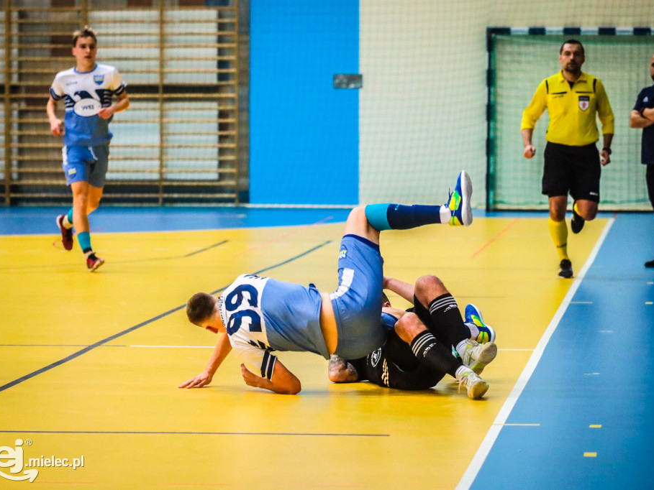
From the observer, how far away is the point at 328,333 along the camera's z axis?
27.5 feet

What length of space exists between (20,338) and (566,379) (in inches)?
151

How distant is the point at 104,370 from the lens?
9853 millimetres

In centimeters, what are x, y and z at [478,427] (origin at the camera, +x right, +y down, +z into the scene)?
(62, 75, 763)

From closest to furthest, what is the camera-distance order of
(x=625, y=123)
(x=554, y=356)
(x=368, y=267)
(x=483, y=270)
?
(x=368, y=267), (x=554, y=356), (x=483, y=270), (x=625, y=123)

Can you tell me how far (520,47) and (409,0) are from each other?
241 centimetres

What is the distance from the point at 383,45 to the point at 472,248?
1308 centimetres

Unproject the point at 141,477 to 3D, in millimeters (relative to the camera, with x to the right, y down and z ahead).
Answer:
(-651, 816, 6509)

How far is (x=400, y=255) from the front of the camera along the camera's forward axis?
778 inches

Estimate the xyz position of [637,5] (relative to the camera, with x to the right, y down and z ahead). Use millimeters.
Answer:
(5258, -4069, 31477)

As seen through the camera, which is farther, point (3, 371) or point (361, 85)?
point (361, 85)

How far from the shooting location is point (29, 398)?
28.5ft

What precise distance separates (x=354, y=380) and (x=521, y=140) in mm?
23088

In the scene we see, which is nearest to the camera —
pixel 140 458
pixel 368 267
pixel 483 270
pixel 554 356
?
pixel 140 458

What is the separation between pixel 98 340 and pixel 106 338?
0.31 feet

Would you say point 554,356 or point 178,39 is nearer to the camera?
point 554,356

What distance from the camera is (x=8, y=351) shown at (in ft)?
35.3

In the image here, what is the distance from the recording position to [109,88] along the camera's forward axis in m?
18.4

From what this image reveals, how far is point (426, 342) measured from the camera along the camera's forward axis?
8.36 meters

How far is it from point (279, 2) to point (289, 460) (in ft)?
90.2

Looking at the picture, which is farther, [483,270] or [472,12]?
[472,12]

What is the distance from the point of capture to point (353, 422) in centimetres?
788

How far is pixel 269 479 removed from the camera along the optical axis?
6.47 metres
